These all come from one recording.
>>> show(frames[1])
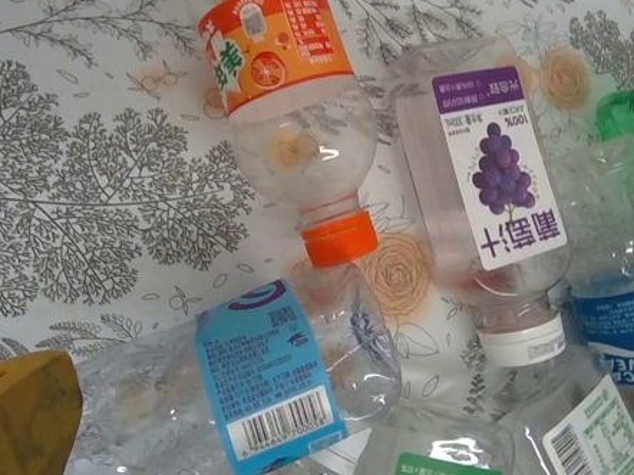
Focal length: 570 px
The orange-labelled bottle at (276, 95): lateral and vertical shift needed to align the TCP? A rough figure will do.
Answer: left: 3 cm, then up: 0 cm
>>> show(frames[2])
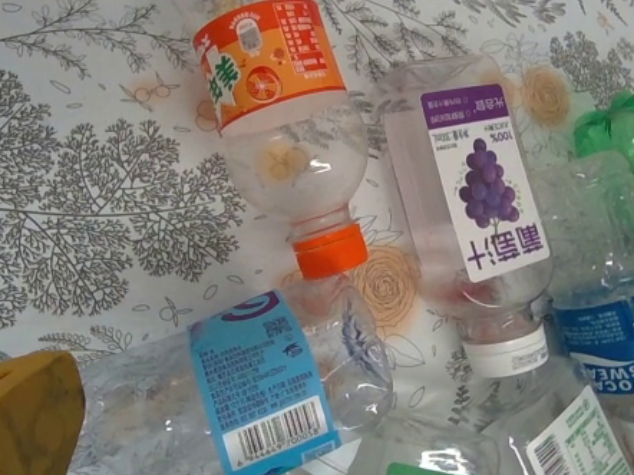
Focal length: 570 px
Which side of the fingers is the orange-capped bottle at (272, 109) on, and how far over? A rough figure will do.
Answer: left: 3 cm
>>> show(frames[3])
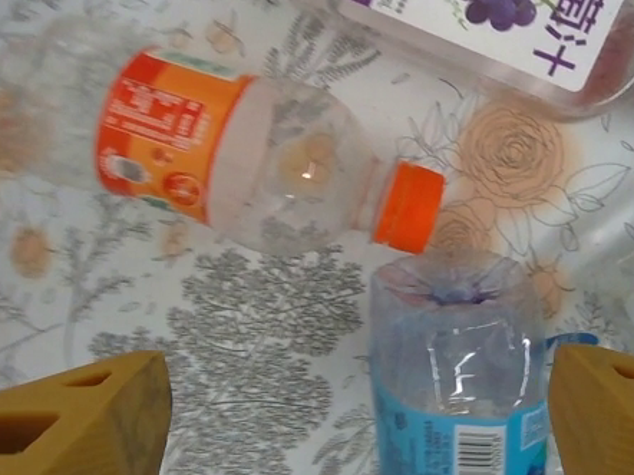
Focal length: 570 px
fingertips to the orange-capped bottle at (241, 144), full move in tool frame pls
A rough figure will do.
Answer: left: 4 cm, then up: 0 cm, then forward: 10 cm
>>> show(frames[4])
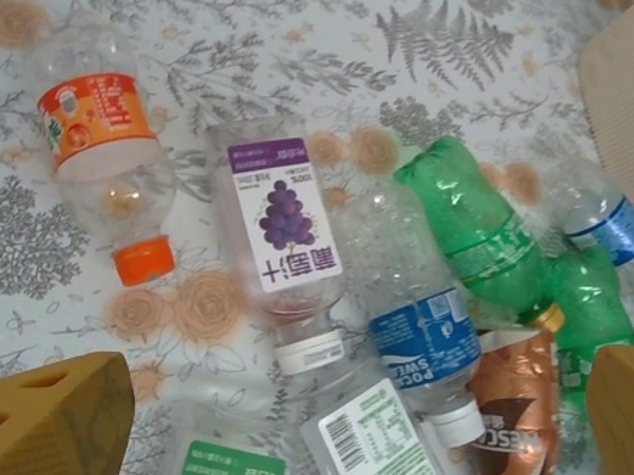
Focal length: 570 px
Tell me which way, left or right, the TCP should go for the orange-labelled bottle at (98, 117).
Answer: left
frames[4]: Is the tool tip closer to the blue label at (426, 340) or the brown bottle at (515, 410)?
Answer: the blue label
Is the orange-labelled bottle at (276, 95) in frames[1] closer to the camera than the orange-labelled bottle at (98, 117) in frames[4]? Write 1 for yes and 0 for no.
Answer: 1
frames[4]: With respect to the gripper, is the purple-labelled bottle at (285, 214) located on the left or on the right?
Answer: left
